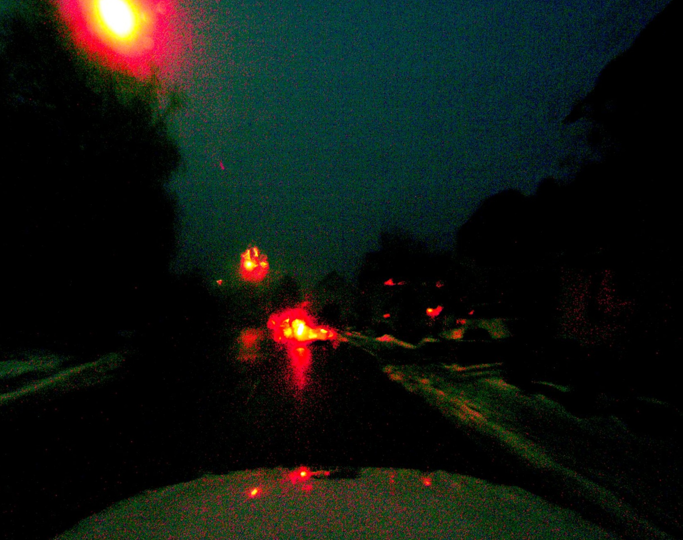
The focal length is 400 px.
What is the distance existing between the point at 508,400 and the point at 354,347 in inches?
479

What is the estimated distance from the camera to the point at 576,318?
39.5 ft

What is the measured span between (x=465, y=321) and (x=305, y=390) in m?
6.85

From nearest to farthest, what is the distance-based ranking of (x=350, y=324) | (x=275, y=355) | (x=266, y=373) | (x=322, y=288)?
(x=266, y=373)
(x=275, y=355)
(x=350, y=324)
(x=322, y=288)

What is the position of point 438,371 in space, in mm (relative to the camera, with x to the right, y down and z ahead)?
(2686, 2767, 10982)

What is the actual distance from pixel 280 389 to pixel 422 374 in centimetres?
377

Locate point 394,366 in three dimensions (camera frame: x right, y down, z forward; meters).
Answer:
(1.58, 2.79, 11.59)

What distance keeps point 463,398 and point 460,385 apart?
1.41 m

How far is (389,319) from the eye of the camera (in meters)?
41.9

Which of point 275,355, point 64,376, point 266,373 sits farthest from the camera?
point 275,355

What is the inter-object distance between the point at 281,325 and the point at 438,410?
29285 mm

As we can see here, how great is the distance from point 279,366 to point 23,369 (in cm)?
653

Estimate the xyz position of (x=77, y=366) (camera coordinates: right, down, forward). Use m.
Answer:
(-7.17, 2.58, 10.45)

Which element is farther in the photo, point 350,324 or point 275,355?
point 350,324

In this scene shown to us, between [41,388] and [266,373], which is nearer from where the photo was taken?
[41,388]

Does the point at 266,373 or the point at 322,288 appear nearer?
the point at 266,373

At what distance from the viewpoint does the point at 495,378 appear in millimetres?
9041

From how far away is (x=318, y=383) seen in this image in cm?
891

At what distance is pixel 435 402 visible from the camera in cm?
664

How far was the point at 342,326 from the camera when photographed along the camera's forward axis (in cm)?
3479

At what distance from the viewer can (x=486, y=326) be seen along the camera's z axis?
12.8m

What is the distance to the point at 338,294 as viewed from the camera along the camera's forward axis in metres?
73.7

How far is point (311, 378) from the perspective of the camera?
31.4ft
